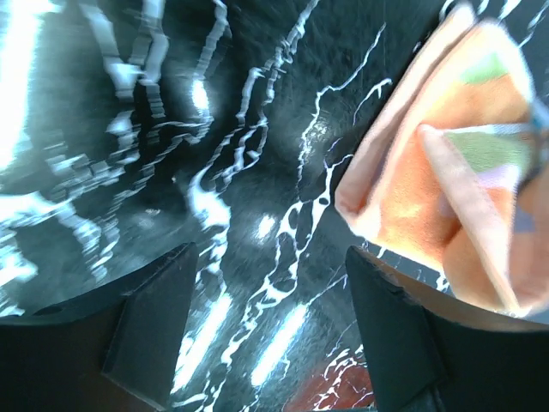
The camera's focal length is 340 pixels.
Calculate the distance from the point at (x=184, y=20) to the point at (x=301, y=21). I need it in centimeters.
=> My estimate is 4.8 cm.
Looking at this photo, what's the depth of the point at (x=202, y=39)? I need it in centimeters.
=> I'd estimate 12.8 cm.
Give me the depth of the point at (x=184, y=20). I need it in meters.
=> It's about 0.123 m away.
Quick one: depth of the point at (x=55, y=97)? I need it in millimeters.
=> The point at (x=55, y=97) sits about 121 mm away.
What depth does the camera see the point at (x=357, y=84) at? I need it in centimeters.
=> Maybe 16.2 cm.
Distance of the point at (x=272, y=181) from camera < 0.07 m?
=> No
